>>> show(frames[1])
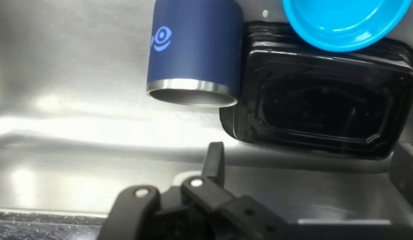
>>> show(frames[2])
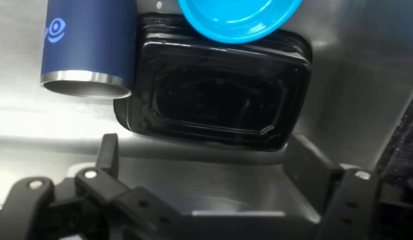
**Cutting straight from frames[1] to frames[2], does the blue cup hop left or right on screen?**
left

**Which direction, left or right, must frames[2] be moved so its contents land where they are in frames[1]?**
right

